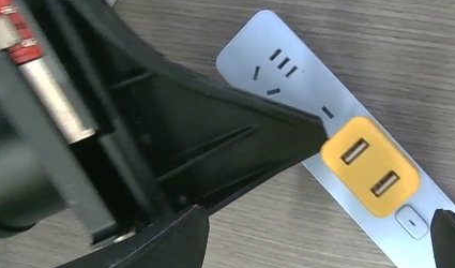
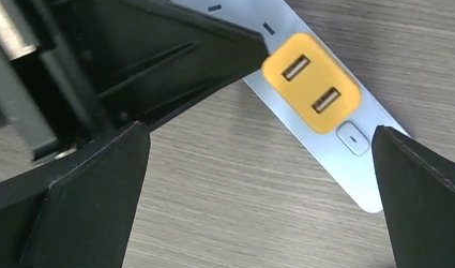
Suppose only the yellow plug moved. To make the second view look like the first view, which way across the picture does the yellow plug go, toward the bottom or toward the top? toward the bottom
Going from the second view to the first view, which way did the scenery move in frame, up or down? down
